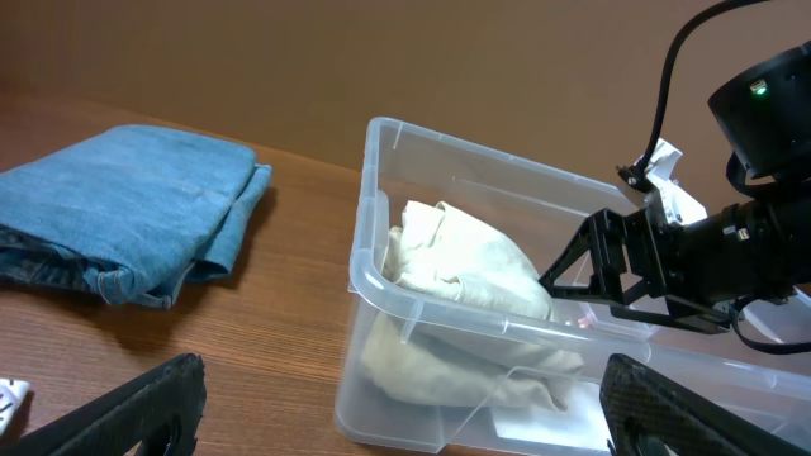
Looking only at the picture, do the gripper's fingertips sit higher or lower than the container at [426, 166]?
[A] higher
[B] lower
B
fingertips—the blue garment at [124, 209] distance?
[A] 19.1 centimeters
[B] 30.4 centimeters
B
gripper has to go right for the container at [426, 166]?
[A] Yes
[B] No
A
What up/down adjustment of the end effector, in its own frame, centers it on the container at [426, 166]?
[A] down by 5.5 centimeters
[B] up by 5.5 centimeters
A
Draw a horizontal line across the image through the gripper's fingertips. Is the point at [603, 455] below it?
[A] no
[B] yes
B
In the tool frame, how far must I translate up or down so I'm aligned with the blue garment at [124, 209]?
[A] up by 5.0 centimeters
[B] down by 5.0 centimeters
B
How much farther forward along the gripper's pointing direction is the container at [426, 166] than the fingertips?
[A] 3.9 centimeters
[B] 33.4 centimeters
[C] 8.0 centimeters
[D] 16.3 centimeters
B
